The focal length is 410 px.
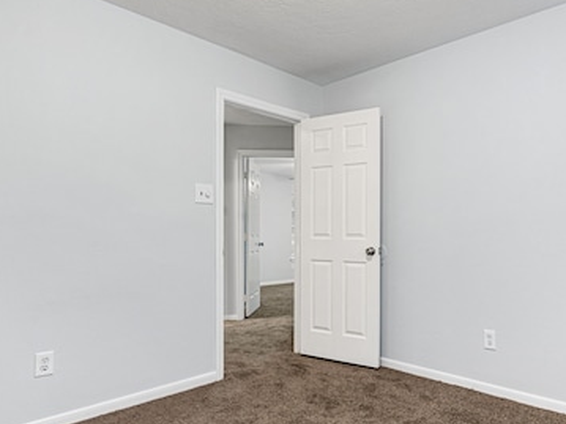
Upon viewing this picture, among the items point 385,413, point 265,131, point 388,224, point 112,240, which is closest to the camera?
point 385,413

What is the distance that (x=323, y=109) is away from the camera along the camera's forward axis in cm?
391

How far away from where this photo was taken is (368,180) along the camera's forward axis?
3.19 meters

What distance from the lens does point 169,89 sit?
9.85 ft

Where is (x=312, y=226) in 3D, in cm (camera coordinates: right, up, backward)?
(29, -13, -354)

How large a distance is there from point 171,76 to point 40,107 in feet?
2.64

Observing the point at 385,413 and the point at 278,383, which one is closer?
the point at 385,413

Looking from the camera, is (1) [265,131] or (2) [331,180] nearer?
(2) [331,180]

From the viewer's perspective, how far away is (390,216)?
10.5ft

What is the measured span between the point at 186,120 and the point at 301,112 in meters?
1.08

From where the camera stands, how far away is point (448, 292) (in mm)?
2732

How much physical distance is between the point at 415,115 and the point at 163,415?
8.67 ft

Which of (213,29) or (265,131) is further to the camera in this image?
(265,131)

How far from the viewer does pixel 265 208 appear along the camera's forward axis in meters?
9.19

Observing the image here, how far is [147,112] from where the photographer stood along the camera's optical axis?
290cm

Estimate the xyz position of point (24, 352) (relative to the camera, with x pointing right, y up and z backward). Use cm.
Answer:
(-129, -74, -239)

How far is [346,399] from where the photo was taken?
2512 millimetres

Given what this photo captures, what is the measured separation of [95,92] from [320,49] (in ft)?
4.97

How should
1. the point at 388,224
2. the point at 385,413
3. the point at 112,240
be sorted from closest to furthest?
the point at 385,413 → the point at 112,240 → the point at 388,224

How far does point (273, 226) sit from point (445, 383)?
6781mm

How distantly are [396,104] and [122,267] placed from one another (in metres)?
2.27

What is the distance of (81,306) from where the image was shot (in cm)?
257

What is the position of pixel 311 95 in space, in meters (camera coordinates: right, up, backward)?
(0.30, 1.06, -3.83)
